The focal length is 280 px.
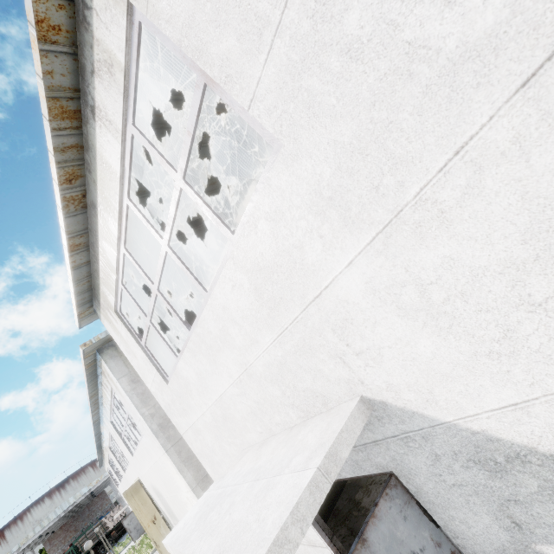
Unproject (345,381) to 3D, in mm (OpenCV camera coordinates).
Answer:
(637, 965, 2562)

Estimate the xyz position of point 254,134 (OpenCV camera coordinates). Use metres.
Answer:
(-0.61, -3.77, 7.34)

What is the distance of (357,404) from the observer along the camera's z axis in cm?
241

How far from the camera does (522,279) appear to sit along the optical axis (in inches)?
57.8

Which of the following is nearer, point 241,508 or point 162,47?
point 241,508

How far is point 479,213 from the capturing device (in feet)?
4.85

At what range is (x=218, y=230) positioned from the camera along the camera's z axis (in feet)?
32.7

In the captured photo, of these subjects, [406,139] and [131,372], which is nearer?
[406,139]

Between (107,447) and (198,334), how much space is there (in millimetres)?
22344

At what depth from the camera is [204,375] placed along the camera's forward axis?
177 inches

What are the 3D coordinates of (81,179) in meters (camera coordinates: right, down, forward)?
(-3.18, -1.58, 4.51)

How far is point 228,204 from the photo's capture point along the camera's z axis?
9.08 meters

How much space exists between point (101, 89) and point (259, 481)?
15.2 ft

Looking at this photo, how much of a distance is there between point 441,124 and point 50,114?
448 centimetres

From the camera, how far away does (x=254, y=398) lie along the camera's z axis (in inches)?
148

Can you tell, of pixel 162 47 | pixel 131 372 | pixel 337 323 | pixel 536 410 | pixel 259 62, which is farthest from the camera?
pixel 131 372

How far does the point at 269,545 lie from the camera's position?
5.22 feet

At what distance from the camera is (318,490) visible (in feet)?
6.15

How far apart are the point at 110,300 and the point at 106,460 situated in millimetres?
27462

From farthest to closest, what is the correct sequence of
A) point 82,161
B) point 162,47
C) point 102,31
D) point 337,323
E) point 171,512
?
point 171,512
point 82,161
point 162,47
point 102,31
point 337,323

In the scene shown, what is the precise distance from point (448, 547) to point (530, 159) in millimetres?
3182

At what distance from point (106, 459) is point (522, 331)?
32132mm

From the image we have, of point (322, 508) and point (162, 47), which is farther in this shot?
point (322, 508)
